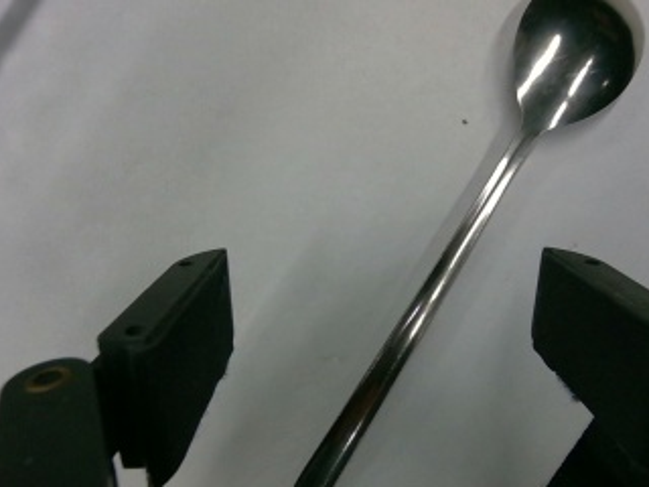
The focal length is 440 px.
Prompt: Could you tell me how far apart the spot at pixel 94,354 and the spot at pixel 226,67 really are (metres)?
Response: 0.097 meters

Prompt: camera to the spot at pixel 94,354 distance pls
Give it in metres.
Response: 0.139 meters

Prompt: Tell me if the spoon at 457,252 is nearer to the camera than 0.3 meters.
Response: Yes

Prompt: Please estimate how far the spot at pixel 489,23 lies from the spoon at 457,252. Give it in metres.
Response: 0.071 meters

